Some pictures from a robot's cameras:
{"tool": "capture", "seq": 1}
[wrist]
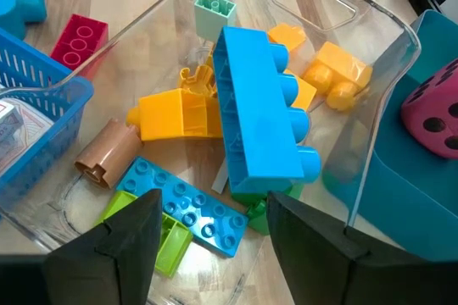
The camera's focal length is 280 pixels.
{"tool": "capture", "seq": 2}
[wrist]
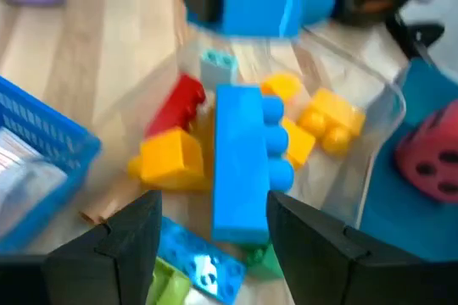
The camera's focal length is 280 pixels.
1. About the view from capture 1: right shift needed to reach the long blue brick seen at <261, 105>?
Yep.
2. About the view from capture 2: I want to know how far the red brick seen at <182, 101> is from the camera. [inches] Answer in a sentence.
The distance between the lens and the red brick seen at <182, 101> is 9.1 inches.
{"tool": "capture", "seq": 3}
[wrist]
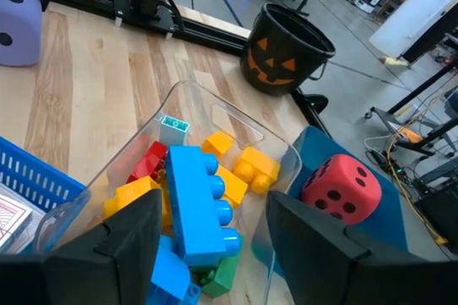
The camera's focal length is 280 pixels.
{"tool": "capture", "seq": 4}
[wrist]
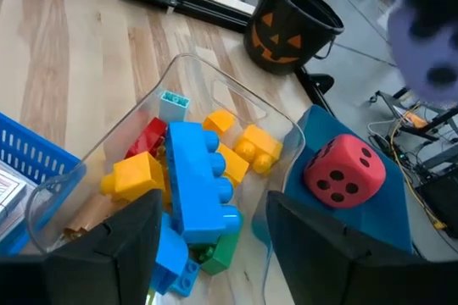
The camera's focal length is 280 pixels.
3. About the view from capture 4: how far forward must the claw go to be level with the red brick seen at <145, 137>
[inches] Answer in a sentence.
Counting only the direction the gripper points, the red brick seen at <145, 137> is ahead of the jaw tips by 7.5 inches.
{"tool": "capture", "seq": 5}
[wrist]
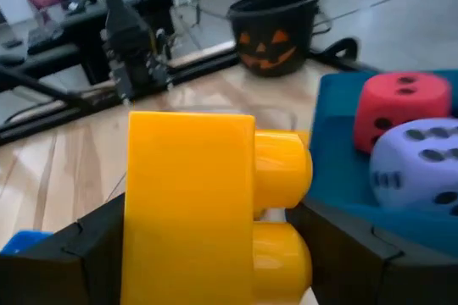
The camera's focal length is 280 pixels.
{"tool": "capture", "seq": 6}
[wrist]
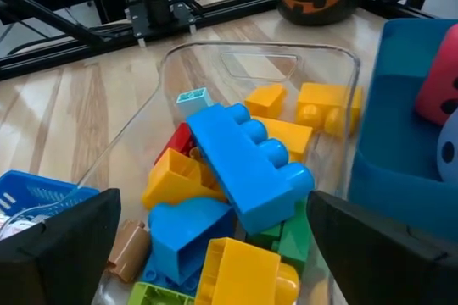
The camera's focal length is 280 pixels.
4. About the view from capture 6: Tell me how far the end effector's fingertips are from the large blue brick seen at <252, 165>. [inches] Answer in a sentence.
The Euclidean distance from the gripper fingertips to the large blue brick seen at <252, 165> is 4.0 inches.
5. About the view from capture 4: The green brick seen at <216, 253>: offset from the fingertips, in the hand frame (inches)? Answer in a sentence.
The move that takes the tool tip to the green brick seen at <216, 253>, in its own frame, is 0.6 inches to the right, 4.9 inches down and 4.6 inches forward.
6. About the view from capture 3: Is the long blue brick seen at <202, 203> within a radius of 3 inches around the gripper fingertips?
Nope.
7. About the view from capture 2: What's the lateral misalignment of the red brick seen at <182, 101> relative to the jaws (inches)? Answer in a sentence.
Compared with the fingertips, the red brick seen at <182, 101> sits off to the side by 0.6 inches to the left.
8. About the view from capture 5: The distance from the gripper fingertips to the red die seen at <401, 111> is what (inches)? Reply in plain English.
Distance from the fingertips to the red die seen at <401, 111>: 11.6 inches.
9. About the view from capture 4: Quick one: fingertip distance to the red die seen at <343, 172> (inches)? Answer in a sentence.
The distance separating the red die seen at <343, 172> from the fingertips is 13.1 inches.
